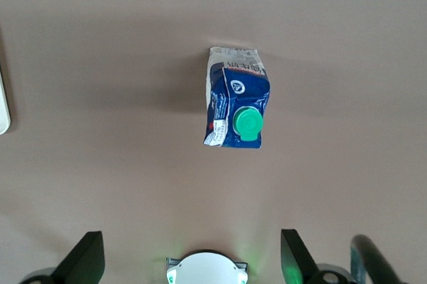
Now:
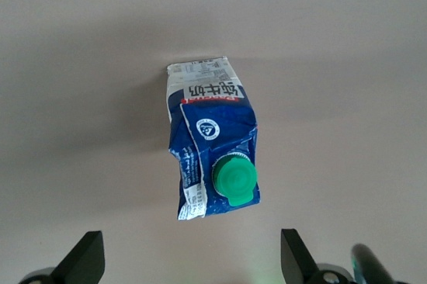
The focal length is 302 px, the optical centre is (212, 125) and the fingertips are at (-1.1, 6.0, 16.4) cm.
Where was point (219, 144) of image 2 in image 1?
[242, 97]
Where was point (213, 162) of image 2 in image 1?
[236, 109]
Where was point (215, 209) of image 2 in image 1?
[229, 141]
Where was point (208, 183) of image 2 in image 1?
[230, 121]
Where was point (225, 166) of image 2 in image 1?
[243, 112]
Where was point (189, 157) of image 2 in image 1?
[222, 99]
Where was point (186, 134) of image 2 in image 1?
[223, 86]
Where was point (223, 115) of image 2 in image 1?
[249, 81]
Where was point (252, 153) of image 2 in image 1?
[262, 110]
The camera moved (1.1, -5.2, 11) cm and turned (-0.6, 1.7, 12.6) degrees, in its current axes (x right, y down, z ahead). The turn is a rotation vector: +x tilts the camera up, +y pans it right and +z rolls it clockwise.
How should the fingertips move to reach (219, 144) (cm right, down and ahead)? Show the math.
Same point in image 1: (242, 97)
Lens distortion: small
Without the rotation = (242, 97) rotated by (0.6, -1.7, -12.6) degrees = (226, 89)
Parallax in y = 89 - 144 = -55 px
Pixels from centre = 89 - 125 = -36 px
Depth = (focal length * move down - pixels from centre * move ahead) / parallax = (302 * (-5.2) - (-36) * 11) / (-55) = (-1570.4 - (-396)) / (-55) = -1174.4 / (-55) = 21.4 cm
Right of the camera = (x - centre x) * depth / focal length = (219 - 212) * 21.4 / 302 = 0.5 cm
Down from the camera = (y - centre y) * depth / focal length = (144 - 125) * 21.4 / 302 = 1.3 cm
Offset = (right, down, depth) - fingertips = (0.5, 1.3, 21.4) - (-1.1, 6.0, 16.4) = (1.6, -4.7, 5.0) cm
Between the fingers? no
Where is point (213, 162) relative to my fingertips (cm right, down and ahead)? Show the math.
Same point in image 1: (236, 109)
Lens distortion: small
Without the rotation = (236, 109) rotated by (0.6, -1.7, -12.6) degrees = (223, 102)
Parallax in y = 102 - 162 = -60 px
Pixels from centre = 102 - 125 = -23 px
Depth = (focal length * move down - pixels from centre * move ahead) / parallax = (302 * (-5.2) - (-23) * 11) / (-60) = (-1570.4 - (-253)) / (-60) = -1317.4 / (-60) = 22.0 cm
Right of the camera = (x - centre x) * depth / focal length = (213 - 212) * 22.0 / 302 = 0.1 cm
Down from the camera = (y - centre y) * depth / focal length = (162 - 125) * 22.0 / 302 = 2.7 cm
Offset = (right, down, depth) - fingertips = (0.1, 2.7, 22.0) - (-1.1, 6.0, 16.4) = (1.2, -3.3, 5.6) cm
Between the fingers? no
